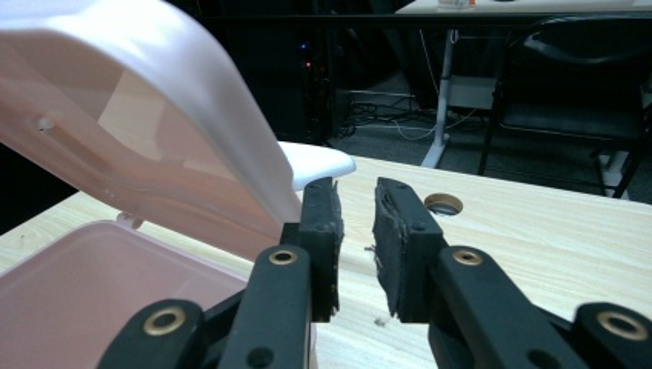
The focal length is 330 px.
### How far into the scene is the spot at pixel <385, 325>, counting from the camera in millimeters?
306

### What's the z-distance of the spot at pixel <498, 46> from the camera in millimeters?
1734

### Of the spot at pixel <99, 282> and the spot at pixel <534, 220>, is the latter farther from the camera?
yes

### Tell me whether the spot at pixel <292, 48> is closer to the camera than the spot at pixel <629, 259>.
no

### i need the depth for the spot at pixel <346, 269>
[millimeters]
363

### How far is the spot at pixel <346, 269> away from the spot at pixel <385, 325> in millimeters?
75

### How distant is the spot at pixel <99, 282> from the spot at pixel <629, 259> in millimeters?
510

